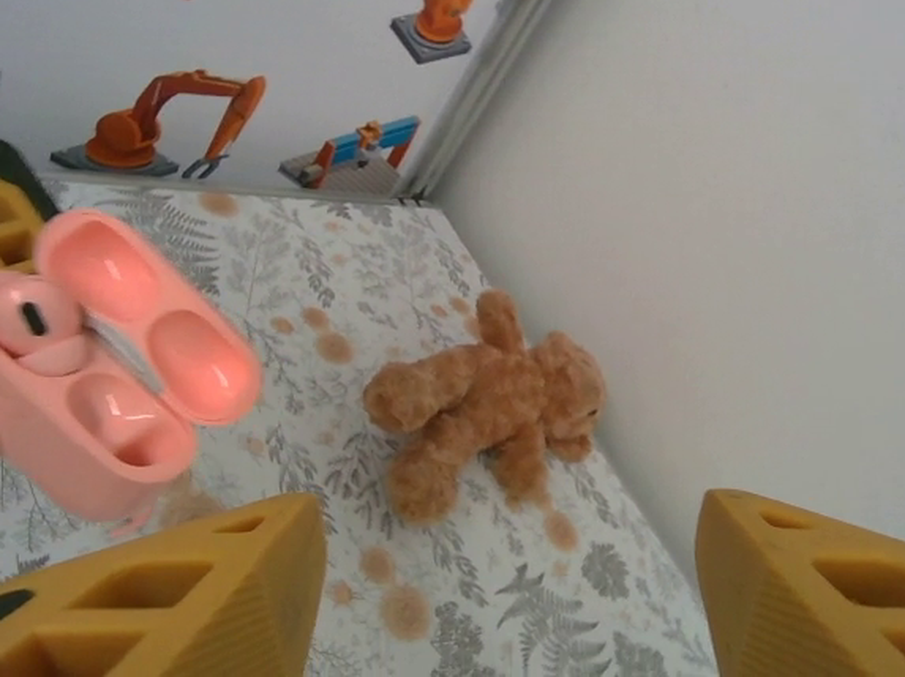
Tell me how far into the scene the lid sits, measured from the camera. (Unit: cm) 14.2
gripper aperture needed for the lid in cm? 2.3
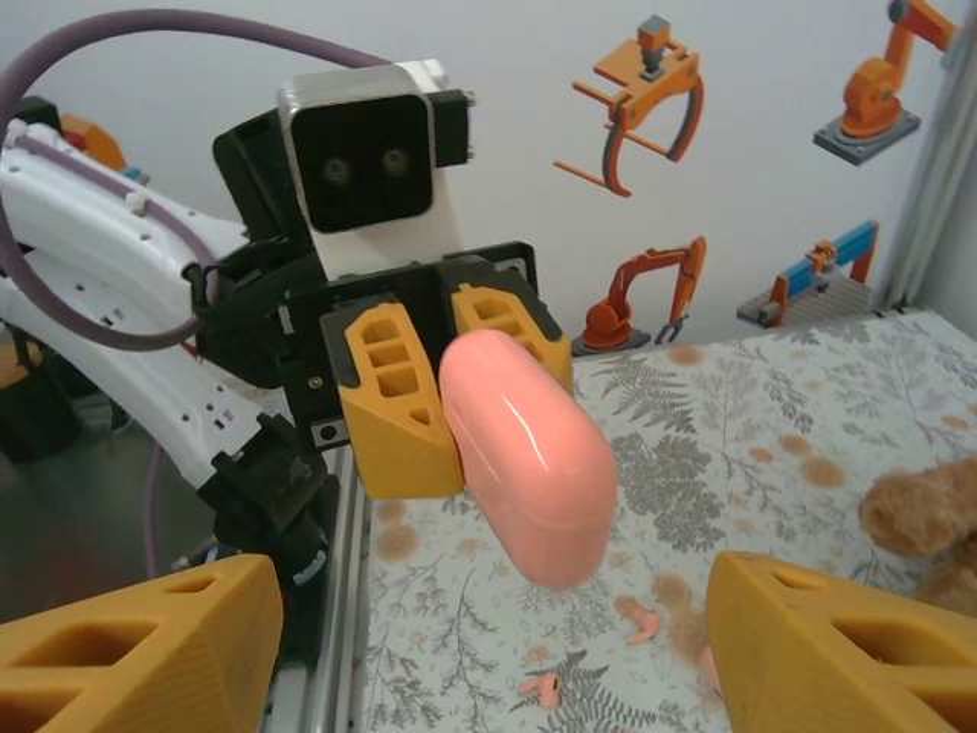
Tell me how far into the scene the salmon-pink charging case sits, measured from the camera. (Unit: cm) 11.6
